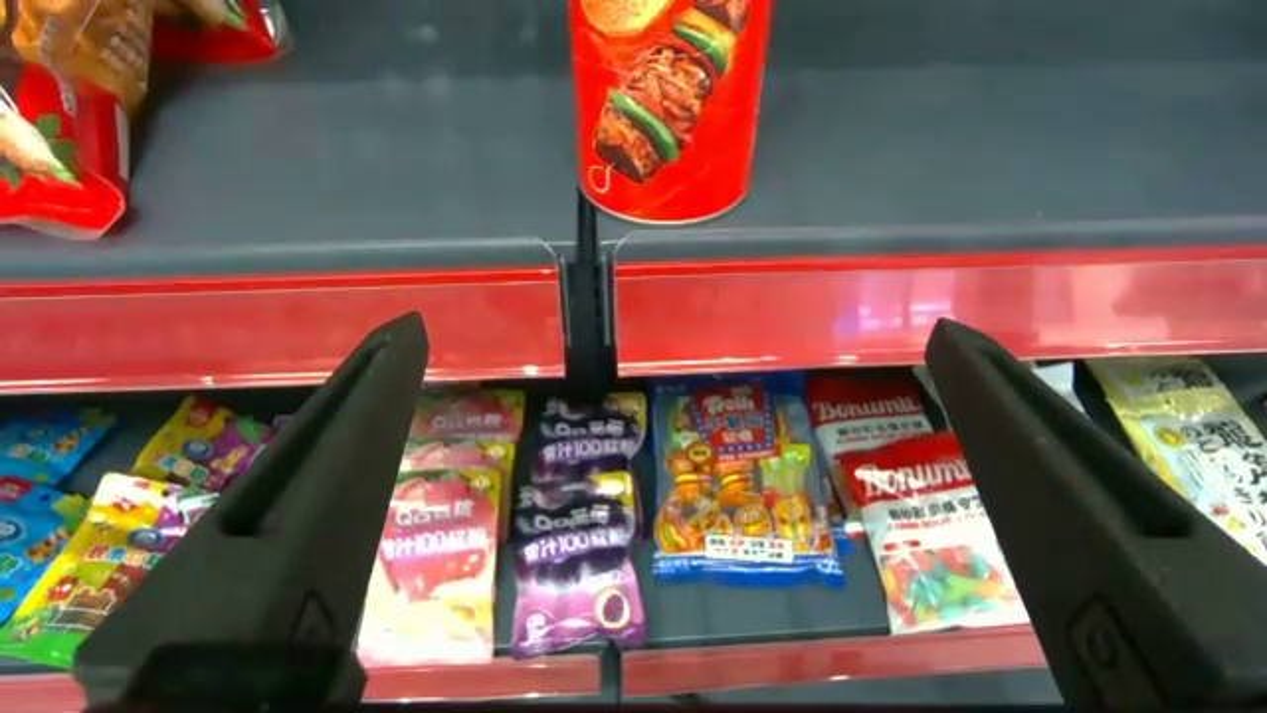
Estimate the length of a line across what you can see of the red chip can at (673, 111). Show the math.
Real span ≈ 5.8 cm
Edge pixels: (579, 111), (757, 111)
Span in the image = 757 - 579 = 178 px
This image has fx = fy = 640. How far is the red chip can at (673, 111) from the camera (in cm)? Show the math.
Distance from the camera = focal length × real span / span in the image = 640 × 5.8 / 178 = 20.9 cm
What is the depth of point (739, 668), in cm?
52.8
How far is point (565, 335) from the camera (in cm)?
22.2
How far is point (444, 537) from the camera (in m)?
0.55
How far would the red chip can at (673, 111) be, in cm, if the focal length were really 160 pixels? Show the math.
Distance from the camera = focal length × real span / span in the image = 160 × 5.8 / 178 = 5.2 cm
